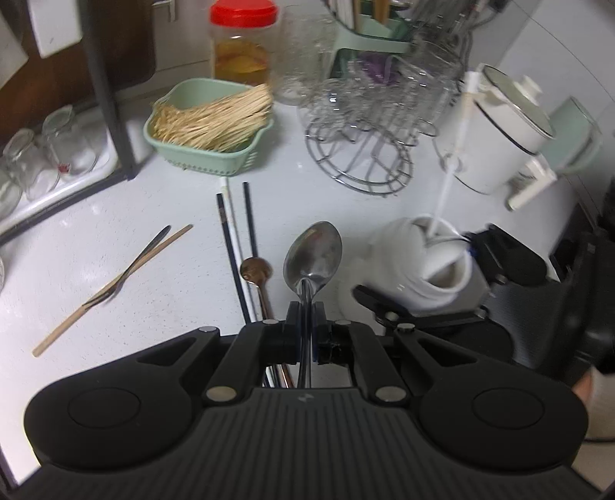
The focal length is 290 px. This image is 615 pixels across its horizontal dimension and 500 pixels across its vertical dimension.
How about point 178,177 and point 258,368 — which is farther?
point 178,177

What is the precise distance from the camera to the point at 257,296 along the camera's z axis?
27.8cm

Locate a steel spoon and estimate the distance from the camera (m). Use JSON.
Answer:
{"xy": [313, 256], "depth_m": 0.183}

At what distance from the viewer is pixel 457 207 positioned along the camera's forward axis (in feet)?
1.344

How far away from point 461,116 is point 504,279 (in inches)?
12.83

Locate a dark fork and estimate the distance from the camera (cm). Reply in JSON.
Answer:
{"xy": [115, 285], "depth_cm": 24.1}

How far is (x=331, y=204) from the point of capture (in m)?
0.352

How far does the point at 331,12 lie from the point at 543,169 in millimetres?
416

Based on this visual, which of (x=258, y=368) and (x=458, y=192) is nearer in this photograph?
(x=258, y=368)

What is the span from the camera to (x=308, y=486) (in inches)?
1.34

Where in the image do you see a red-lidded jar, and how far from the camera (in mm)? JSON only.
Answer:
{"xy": [242, 42], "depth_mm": 293}

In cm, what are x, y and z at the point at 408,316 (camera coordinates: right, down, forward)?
(7.5, 5.5, 19.9)

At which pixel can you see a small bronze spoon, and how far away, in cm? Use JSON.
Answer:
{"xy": [256, 271], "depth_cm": 28.4}

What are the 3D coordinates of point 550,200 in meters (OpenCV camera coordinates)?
(0.622, -0.105, 0.536)

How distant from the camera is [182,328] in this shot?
0.811 feet

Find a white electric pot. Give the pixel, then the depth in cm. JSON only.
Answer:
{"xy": [507, 131], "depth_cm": 32.1}

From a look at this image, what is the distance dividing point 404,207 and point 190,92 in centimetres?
32.8

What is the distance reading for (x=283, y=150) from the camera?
375 millimetres

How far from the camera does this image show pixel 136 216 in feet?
0.933

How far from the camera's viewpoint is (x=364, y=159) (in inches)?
15.78

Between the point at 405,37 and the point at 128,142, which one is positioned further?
the point at 405,37

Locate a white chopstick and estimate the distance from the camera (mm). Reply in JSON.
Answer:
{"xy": [231, 208], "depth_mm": 314}

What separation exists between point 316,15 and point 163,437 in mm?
450
